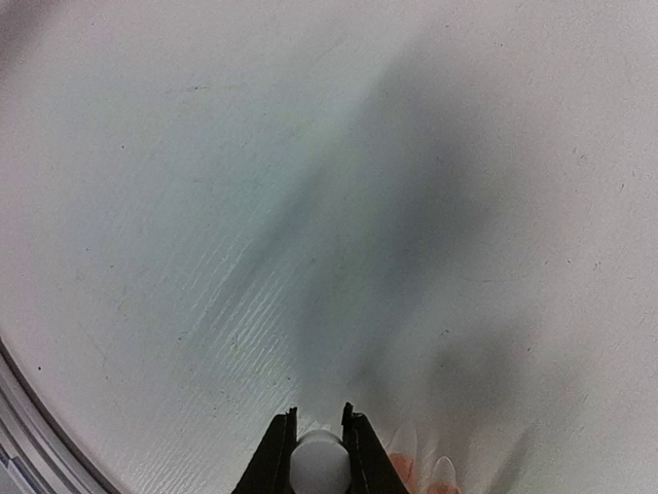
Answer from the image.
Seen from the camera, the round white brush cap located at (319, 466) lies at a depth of 69 millimeters.
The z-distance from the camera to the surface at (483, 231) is 123 millimeters.
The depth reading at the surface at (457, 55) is 126 millimeters.
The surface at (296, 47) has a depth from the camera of 138 millimeters.
